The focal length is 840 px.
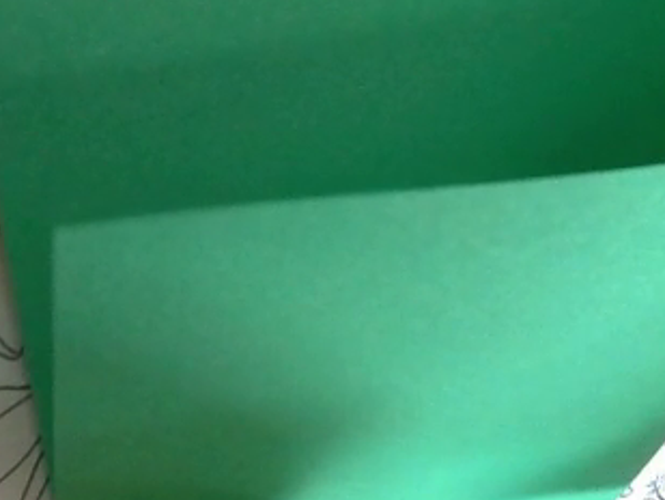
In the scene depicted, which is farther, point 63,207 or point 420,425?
point 420,425

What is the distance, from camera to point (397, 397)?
8.5cm

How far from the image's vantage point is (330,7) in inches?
2.77

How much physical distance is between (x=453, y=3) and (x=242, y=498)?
5.0 cm

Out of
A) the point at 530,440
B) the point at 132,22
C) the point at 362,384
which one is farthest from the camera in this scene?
the point at 530,440

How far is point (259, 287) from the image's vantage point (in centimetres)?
6.8

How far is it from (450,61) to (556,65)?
13mm

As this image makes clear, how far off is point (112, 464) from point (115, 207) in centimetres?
2.3

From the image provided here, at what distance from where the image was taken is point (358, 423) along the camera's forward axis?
8.4 centimetres

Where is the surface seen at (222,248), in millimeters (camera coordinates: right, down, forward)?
(-8, 0, 64)

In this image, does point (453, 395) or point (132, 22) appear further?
point (453, 395)

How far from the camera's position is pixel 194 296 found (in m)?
0.065

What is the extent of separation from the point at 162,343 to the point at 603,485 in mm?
90

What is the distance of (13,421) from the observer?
6.4cm

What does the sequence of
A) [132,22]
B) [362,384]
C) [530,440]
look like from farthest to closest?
[530,440] > [362,384] > [132,22]

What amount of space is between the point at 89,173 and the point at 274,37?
19 mm

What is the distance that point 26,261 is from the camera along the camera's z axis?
60 millimetres

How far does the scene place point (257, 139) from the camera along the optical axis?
0.069 m

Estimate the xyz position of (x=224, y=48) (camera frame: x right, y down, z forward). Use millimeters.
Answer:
(-8, -15, 65)

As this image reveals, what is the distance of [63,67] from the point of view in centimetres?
5.8

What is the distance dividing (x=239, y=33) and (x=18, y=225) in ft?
0.074

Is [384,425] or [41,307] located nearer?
[41,307]

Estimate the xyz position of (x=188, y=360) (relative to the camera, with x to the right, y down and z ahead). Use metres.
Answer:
(-0.012, 0.009, 0.068)
